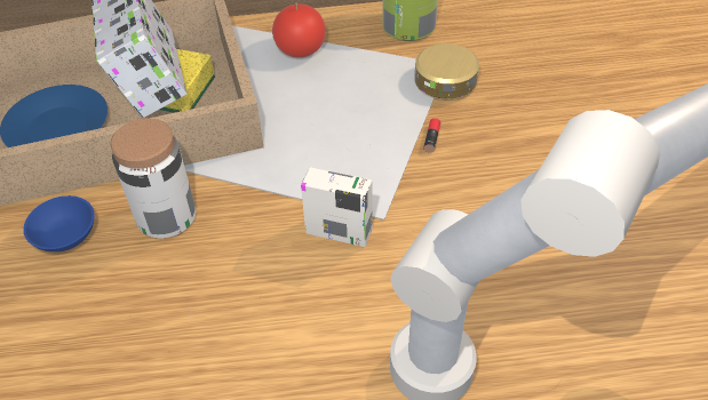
**Straight-line distance, the plate @ (53, 114) to the box @ (337, 206)?**
Roughly 0.452 m.

**Straight-line distance, the spot at pixel (106, 249) to the bowl @ (60, 223)?**
Roughly 0.074 m.

**Straight-line distance, the spot at pixel (255, 309) to the spot at pixel (307, 23)?**
Roughly 0.432 m.

**Straight-line distance, the spot at pixel (599, 148) to the spot at pixel (20, 122)?**
Roughly 0.793 m.

